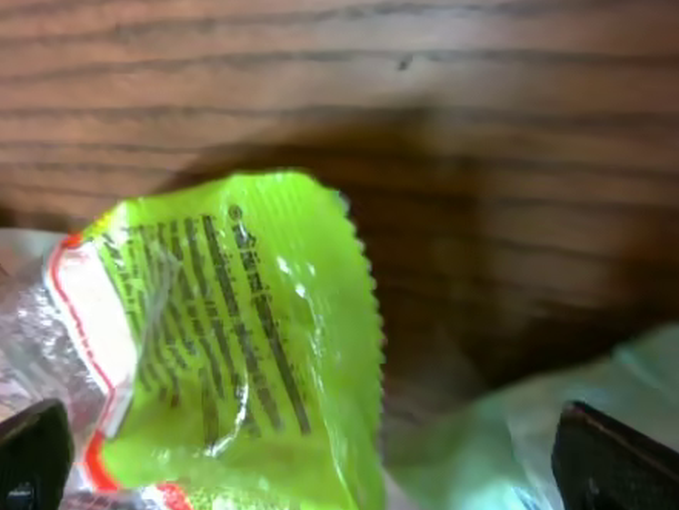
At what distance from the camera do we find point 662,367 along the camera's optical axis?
0.378ft

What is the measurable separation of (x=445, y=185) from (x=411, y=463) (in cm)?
7.6

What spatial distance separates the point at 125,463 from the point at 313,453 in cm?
4.8

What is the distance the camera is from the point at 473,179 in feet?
0.364

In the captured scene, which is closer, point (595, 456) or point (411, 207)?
point (595, 456)

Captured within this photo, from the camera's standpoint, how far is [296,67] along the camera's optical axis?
0.361 ft

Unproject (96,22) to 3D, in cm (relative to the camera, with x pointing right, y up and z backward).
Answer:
(-6.0, 5.8, -11.8)

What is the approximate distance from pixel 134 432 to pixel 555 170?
0.357 ft

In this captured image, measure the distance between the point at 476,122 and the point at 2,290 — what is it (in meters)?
0.126

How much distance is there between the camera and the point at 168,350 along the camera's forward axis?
105 mm

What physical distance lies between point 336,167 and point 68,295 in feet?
0.235

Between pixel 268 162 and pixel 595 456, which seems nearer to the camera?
pixel 595 456

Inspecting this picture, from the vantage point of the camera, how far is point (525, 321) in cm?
12.4

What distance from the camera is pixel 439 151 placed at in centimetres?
11.0

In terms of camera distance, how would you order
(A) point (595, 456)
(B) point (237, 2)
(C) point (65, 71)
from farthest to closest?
(C) point (65, 71) → (B) point (237, 2) → (A) point (595, 456)

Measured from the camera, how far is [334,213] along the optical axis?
0.082m

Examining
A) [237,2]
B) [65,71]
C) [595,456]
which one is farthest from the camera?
[65,71]

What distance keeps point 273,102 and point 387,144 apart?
0.028 meters

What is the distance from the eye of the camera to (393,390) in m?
0.147

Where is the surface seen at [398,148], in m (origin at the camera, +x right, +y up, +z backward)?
(0.013, 0.024, -0.112)

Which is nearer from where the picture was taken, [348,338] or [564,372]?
[348,338]

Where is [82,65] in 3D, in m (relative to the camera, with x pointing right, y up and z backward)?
(-0.067, 0.050, -0.125)

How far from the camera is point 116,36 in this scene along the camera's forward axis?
0.119m
